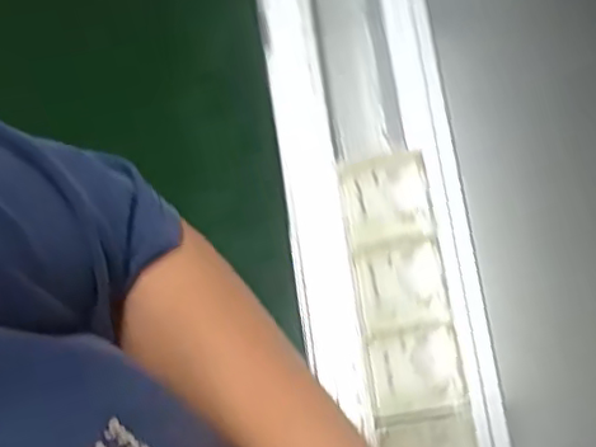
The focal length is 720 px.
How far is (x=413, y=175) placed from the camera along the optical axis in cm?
42.6

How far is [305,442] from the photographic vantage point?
0.328 meters

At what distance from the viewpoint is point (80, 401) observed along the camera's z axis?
24.4 cm

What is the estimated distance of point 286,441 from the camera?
12.92 inches

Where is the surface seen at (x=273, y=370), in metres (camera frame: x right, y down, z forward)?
(-0.011, 0.070, 0.338)

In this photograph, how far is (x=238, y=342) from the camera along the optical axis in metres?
0.338

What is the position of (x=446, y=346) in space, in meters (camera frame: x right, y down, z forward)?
(0.086, 0.070, 0.400)

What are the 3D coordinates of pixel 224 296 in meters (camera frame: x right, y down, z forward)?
(-0.034, 0.035, 0.344)

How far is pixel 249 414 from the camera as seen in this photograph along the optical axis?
0.331 metres

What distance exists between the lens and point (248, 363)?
0.336 metres

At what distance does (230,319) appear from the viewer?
0.341 metres

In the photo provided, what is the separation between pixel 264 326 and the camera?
0.346 meters
